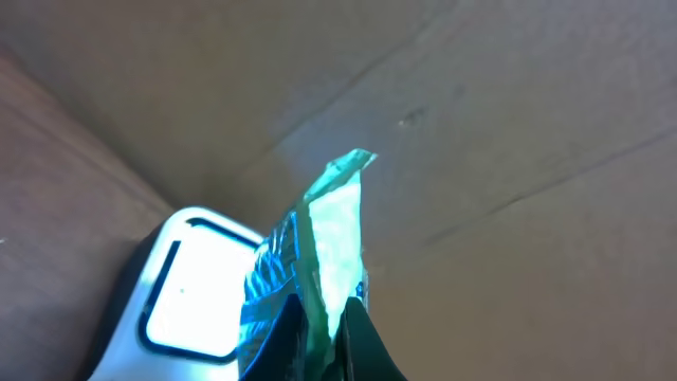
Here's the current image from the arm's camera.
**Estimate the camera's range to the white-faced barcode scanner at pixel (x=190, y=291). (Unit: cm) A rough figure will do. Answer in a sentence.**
The white-faced barcode scanner at pixel (x=190, y=291) appears at a camera distance of 21 centimetres.

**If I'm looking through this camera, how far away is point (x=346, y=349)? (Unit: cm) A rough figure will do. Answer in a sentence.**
Point (x=346, y=349) lies at roughly 7 centimetres from the camera.

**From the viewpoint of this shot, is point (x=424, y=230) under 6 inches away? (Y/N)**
N

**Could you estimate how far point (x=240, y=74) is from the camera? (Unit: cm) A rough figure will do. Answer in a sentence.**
Looking through the camera, point (x=240, y=74) is about 26 centimetres away.

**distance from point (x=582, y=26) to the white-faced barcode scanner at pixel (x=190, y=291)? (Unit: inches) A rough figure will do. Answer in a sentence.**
The estimated distance from the white-faced barcode scanner at pixel (x=190, y=291) to point (x=582, y=26) is 11 inches.

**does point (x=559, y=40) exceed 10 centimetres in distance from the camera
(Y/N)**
Y

